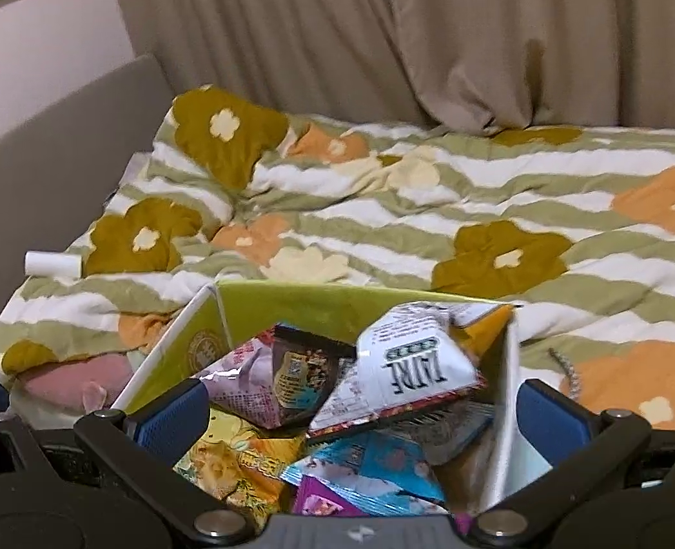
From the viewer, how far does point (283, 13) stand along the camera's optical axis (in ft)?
4.132

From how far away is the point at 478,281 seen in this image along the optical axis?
77.5 centimetres

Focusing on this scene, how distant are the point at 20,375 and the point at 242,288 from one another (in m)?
0.692

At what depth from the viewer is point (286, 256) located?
92.9 centimetres

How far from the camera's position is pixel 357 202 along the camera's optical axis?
1.018m

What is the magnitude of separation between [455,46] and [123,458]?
128.6cm

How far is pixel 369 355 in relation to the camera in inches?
10.31

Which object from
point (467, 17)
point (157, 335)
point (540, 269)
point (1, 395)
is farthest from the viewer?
point (467, 17)

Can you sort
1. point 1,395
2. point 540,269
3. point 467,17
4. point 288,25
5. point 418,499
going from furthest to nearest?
point 288,25, point 467,17, point 540,269, point 418,499, point 1,395

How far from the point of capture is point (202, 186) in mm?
1137

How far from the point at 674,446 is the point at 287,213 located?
1.034 m

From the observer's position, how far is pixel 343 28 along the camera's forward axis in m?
1.232

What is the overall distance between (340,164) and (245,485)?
0.890 m

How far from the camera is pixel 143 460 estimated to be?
73 millimetres

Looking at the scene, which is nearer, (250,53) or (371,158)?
(371,158)

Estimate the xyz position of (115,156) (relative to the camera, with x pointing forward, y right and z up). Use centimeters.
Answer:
(126.5, -64.9, 34.1)

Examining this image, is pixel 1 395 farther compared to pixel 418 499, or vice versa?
pixel 418 499

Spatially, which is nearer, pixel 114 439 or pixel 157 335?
pixel 114 439

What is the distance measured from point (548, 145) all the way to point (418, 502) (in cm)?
97.3

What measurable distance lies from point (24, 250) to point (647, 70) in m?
1.687

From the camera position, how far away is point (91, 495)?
0.189ft

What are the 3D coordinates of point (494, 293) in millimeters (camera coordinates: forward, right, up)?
(739, 250, -31)

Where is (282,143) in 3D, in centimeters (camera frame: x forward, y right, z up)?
(114.9, -13.8, 32.2)
